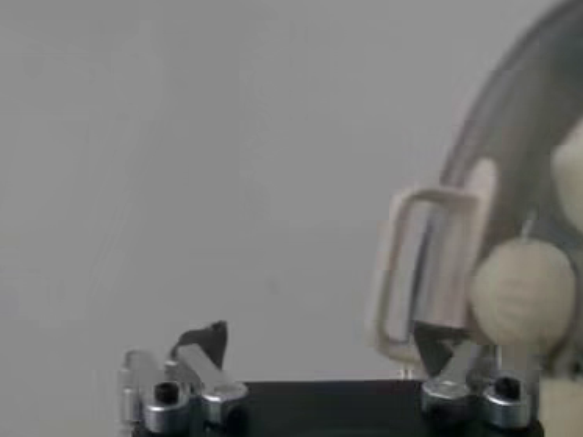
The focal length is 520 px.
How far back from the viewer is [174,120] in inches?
21.56

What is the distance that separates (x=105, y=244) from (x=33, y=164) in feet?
0.38

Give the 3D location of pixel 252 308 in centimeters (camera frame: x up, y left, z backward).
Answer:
(-9.7, 4.2, -55.7)

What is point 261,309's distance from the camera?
1.831 ft

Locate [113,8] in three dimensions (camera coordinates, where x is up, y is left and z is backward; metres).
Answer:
(0.223, 0.190, -0.544)

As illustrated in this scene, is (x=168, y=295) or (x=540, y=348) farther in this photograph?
(x=168, y=295)

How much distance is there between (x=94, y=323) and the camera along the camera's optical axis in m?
0.55

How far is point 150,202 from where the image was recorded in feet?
1.80

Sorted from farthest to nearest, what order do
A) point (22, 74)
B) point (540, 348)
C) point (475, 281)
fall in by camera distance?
point (22, 74)
point (475, 281)
point (540, 348)

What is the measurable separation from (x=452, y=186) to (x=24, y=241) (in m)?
0.44

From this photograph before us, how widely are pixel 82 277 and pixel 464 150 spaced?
0.41 meters

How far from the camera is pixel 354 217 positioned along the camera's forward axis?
0.56m

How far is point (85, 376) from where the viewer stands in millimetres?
555

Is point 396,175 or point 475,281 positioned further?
point 396,175

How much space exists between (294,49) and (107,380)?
0.41 metres

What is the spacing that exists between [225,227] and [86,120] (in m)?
0.19

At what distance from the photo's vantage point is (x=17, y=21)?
1.780ft

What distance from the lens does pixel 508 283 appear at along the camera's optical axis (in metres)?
0.32

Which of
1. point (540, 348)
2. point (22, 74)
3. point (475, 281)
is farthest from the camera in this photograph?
point (22, 74)

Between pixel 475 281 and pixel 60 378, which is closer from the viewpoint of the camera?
pixel 475 281

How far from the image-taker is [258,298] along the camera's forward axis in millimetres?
557

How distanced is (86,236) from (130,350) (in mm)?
131

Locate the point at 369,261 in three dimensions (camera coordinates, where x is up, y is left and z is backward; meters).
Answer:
(-0.047, -0.085, -0.563)
